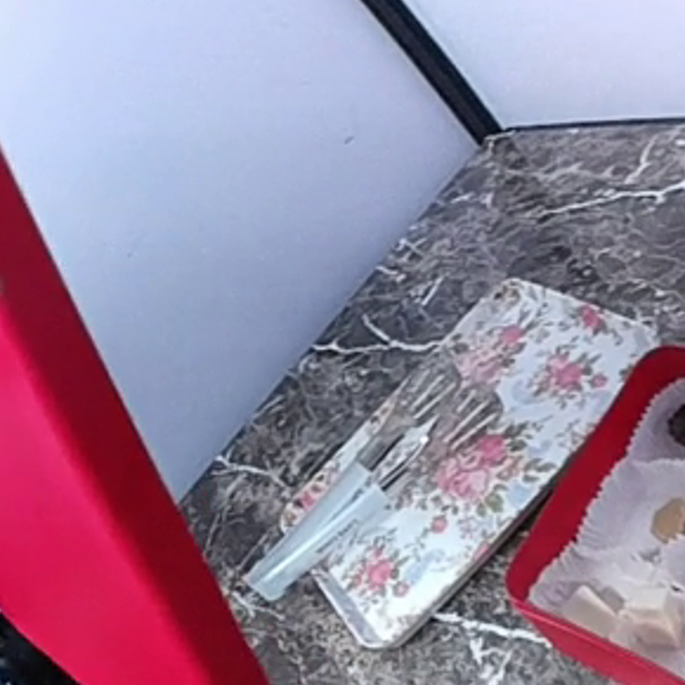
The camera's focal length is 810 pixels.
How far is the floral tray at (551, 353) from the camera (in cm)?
61.7
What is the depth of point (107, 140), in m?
0.811
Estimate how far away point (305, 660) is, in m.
0.575
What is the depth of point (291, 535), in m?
0.628
